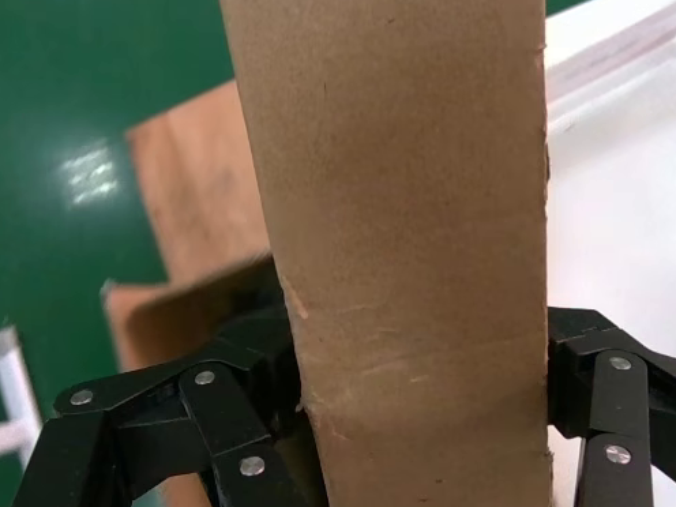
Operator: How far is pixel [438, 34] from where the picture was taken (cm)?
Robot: 10.4 cm
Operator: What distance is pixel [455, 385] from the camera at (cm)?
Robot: 12.7 cm
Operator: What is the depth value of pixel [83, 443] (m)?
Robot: 0.103 m
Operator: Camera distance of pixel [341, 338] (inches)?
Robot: 4.9 in
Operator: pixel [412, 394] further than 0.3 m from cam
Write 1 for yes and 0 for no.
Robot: 0
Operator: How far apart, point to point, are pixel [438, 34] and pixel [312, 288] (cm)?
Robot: 5.4 cm
